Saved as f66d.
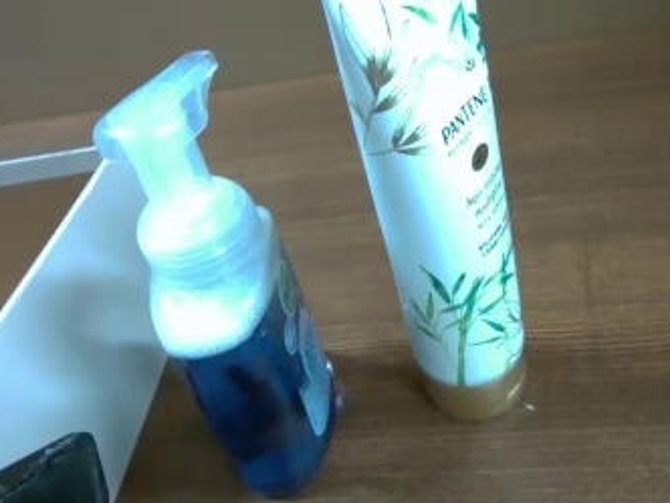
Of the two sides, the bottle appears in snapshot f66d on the left.
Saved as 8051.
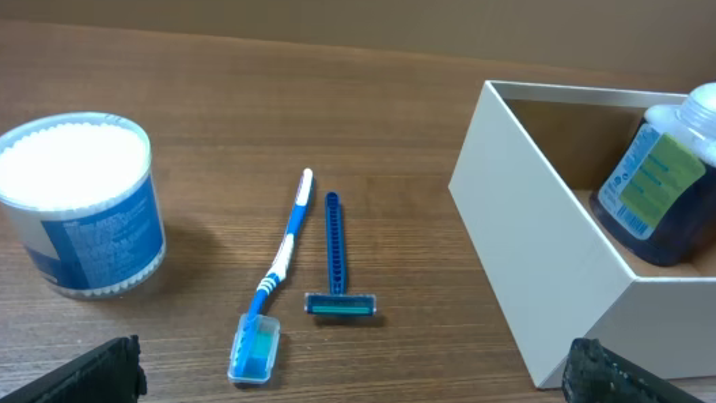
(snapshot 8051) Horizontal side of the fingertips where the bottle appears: right
